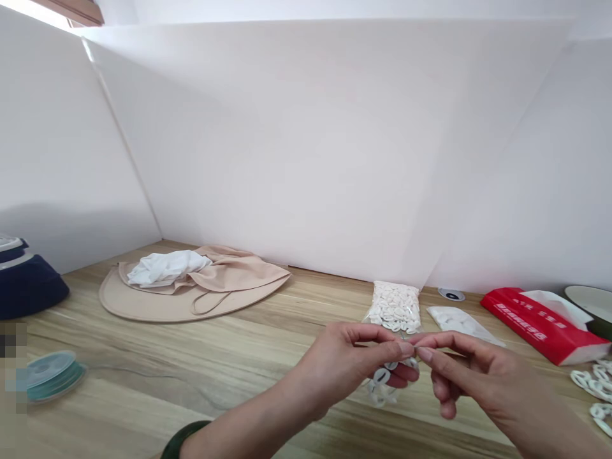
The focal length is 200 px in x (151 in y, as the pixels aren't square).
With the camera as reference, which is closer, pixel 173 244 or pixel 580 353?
pixel 580 353

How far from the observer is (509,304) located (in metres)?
0.365

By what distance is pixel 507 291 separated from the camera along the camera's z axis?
383mm

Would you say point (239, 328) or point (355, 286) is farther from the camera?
point (355, 286)

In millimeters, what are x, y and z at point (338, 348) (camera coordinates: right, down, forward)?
(30, 140, 174)

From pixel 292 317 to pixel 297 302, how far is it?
4.9cm

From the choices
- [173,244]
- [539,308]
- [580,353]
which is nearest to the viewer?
[580,353]

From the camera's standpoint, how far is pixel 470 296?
0.440 m

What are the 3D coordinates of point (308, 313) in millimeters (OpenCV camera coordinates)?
(9, 220, 398)

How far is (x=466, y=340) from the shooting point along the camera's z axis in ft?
0.571

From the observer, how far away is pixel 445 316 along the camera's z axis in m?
0.361

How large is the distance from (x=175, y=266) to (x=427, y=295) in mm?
583

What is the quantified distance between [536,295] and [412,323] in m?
0.260

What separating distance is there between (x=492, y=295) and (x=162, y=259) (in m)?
0.731

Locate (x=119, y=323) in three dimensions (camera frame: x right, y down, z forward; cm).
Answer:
(-31.6, 21.4, 38.5)

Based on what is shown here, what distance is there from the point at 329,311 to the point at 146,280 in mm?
386

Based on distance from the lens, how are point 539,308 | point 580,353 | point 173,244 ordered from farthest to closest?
point 173,244 → point 539,308 → point 580,353

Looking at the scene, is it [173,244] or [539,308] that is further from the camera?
[173,244]

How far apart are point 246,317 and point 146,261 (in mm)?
283

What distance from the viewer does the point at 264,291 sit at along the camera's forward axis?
44.4 cm

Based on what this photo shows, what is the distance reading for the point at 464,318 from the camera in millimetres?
355

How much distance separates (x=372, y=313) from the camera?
37.4 centimetres

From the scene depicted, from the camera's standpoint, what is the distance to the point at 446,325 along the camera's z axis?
35.3cm
